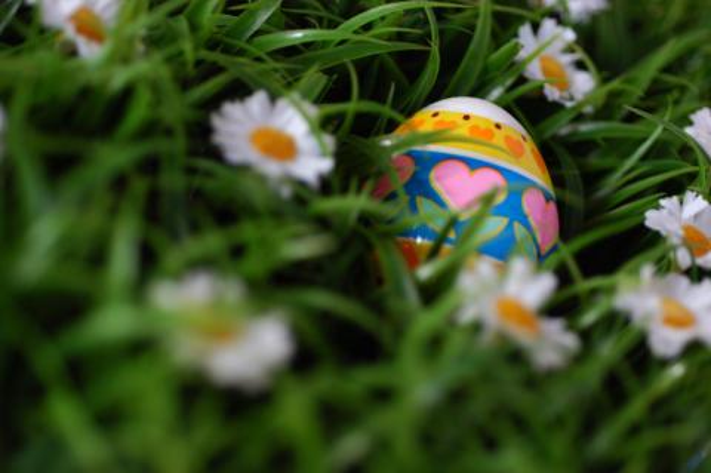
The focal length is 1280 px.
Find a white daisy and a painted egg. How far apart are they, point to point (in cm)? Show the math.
White daisy: pixel (224, 331), depth ≈ 24.2 cm
Painted egg: pixel (474, 180), depth ≈ 32.3 cm
Offset in the image plane ≈ 6.3 cm
Depth offset = 32.3 − 24.2 = 8.1 cm
Total distance = √(offset in the image plane² + depth offset²) = √(6.3² + 8.1²) = 10.3 cm
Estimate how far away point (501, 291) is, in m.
0.273
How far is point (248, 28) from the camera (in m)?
0.348
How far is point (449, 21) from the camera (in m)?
0.390
